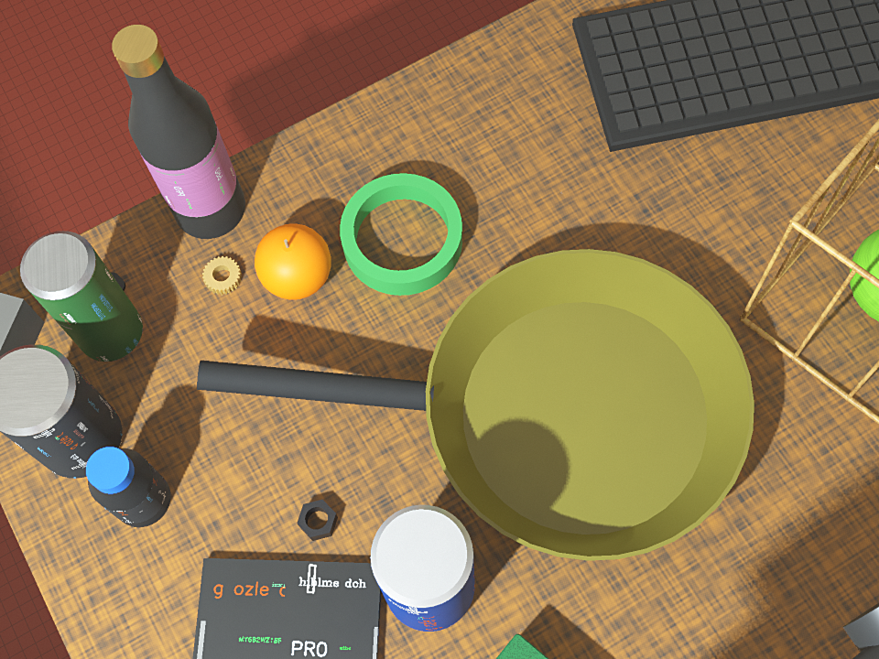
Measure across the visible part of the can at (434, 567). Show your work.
Physical span ~ 6.4 cm
Opposite edges: (373, 570), (474, 566)
Span in pixels = sqrt((474 - 373)**2 + (570 - 566)**2) = 101 px
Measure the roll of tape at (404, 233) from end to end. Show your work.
Physical span ~ 9.6 cm
Opposite edges: (341, 240), (461, 228)
Span in pixels = sqrt((461 - 341)**2 + (240 - 228)**2) = 121 px
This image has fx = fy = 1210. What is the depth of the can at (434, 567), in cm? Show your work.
Distance = focal length * physical span / span in pixels = 1210 * 6.4 / 101 = 76.7 cm
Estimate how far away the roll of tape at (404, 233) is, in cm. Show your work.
Distance = focal length * physical span / span in pixels = 1210 * 9.6 / 121 = 96.0 cm
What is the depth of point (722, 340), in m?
0.90
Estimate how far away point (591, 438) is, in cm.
91.5
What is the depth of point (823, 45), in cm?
102.4
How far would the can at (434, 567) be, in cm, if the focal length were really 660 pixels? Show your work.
Distance = focal length * physical span / span in pixels = 660 * 6.4 / 101 = 41.8 cm
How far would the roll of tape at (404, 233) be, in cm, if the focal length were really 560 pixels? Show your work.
Distance = focal length * physical span / span in pixels = 560 * 9.6 / 121 = 44.4 cm
